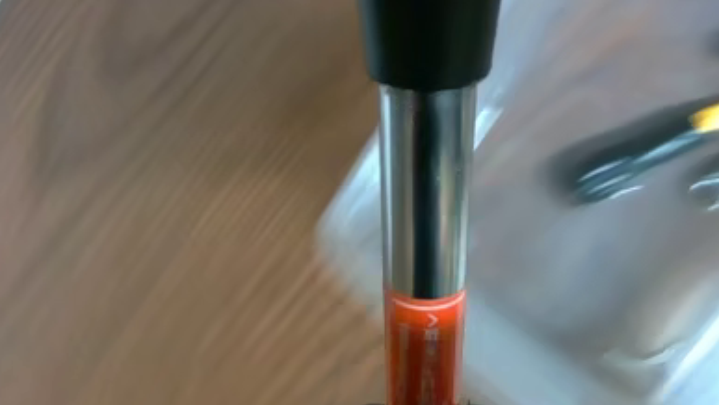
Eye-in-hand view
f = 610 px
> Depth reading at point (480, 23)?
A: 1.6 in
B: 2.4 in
B: 2.4 in
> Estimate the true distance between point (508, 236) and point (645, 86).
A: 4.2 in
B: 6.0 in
A: 4.2 in
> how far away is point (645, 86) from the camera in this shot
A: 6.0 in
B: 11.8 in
B: 11.8 in
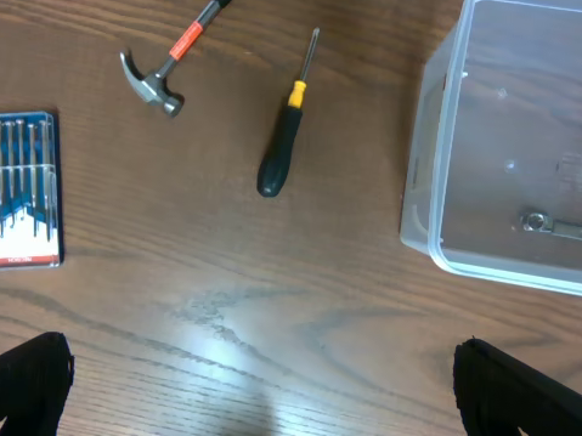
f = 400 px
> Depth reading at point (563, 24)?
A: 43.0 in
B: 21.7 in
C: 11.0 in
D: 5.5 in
C: 11.0 in
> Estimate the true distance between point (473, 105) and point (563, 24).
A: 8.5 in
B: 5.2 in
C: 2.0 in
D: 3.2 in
D: 3.2 in
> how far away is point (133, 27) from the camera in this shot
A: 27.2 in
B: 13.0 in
B: 13.0 in
